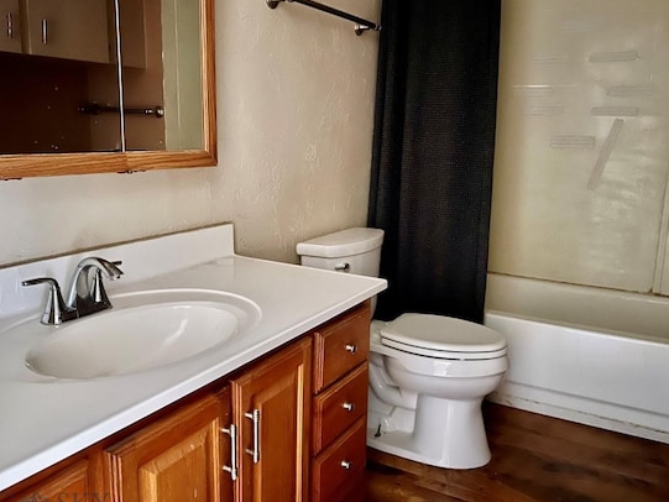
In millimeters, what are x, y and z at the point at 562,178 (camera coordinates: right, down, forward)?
(1124, -357, 2882)

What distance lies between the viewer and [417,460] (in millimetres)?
2183

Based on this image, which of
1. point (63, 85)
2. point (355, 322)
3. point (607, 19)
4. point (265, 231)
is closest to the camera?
point (63, 85)

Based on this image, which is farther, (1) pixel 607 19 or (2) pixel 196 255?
(1) pixel 607 19

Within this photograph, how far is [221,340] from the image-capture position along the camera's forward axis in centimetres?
127

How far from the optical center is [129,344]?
1.35 metres

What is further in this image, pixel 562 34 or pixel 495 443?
pixel 562 34

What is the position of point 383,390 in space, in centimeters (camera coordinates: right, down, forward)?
(19, 54, 231)

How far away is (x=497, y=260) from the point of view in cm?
313

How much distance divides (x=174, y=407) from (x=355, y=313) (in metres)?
0.64

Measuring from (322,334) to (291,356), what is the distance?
0.13 m

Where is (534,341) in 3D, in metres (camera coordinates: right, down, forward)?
(0.84, 0.38, 2.47)

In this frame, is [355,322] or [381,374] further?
[381,374]

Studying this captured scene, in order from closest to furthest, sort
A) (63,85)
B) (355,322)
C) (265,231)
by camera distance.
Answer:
(63,85)
(355,322)
(265,231)

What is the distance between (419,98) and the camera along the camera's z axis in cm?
254

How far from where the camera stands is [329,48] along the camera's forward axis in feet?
7.48

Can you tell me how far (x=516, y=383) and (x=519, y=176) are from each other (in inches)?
42.0

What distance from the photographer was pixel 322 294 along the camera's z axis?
1.48 meters

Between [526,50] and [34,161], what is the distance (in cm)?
239

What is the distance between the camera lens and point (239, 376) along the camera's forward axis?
3.78 feet

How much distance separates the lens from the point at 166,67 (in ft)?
5.11

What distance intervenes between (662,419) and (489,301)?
0.97m

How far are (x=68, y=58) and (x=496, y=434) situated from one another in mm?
2002
